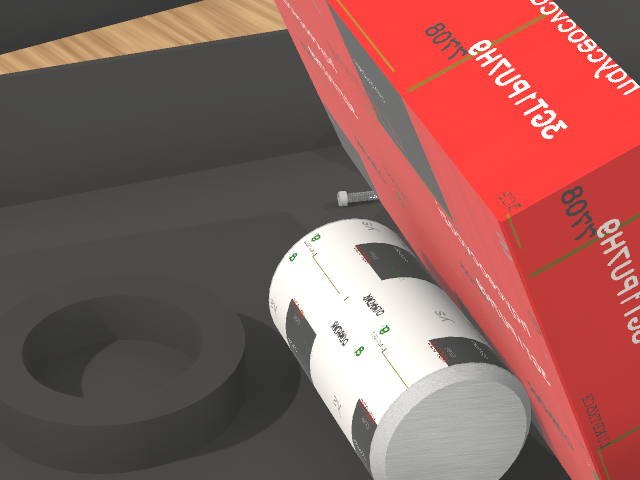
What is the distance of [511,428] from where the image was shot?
0.572 metres

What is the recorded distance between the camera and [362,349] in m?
0.577

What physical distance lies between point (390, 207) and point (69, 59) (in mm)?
340

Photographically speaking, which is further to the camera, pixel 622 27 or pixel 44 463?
pixel 622 27

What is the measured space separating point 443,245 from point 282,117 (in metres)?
0.267

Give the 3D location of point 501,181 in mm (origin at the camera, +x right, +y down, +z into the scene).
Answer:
(51, -16, 429)

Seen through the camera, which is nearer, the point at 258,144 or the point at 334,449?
the point at 334,449

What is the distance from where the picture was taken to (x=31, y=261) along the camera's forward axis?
0.744 meters

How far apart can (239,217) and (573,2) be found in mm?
234

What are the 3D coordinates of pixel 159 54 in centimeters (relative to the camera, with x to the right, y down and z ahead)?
(-8.2, -9.5, 78.0)

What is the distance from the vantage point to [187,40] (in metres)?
0.981

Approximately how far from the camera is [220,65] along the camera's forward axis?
0.796 meters

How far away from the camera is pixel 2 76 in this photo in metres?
0.758

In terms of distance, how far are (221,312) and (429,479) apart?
0.448 feet

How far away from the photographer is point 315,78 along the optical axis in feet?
2.319

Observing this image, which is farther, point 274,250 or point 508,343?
point 274,250

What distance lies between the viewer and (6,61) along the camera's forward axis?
37.64 inches
